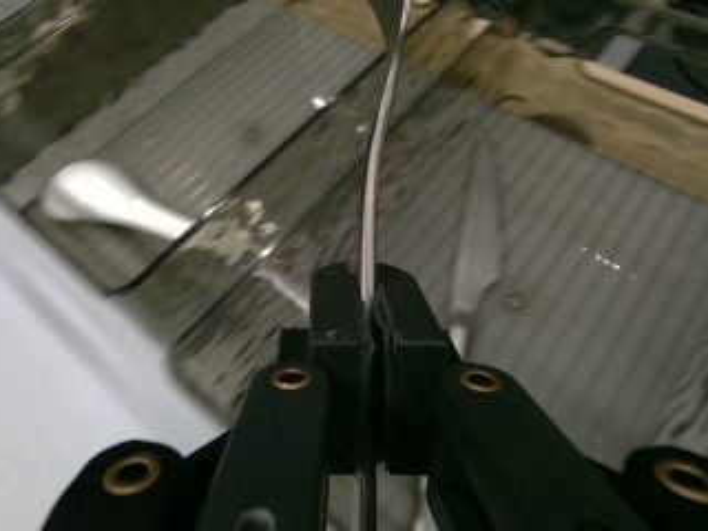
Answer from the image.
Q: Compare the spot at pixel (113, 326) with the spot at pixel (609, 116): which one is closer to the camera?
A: The spot at pixel (113, 326)
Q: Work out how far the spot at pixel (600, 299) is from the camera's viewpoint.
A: Roughly 241 mm
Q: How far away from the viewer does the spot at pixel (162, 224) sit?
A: Roughly 253 mm
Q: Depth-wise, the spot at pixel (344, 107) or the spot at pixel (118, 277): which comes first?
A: The spot at pixel (344, 107)
